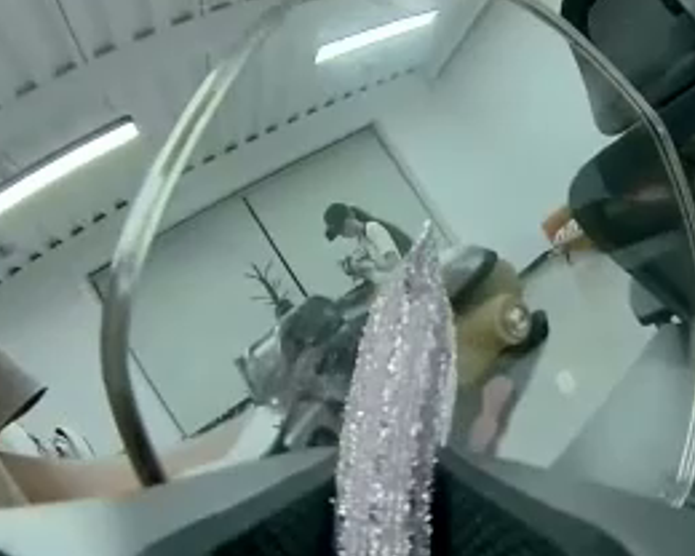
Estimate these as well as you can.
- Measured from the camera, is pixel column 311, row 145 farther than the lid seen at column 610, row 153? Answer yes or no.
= Yes.
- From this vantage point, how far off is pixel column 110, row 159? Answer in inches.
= 115.2
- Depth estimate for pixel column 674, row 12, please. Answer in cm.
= 27.7
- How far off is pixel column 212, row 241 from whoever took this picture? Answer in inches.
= 162.1
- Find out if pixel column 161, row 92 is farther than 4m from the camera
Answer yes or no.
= No.
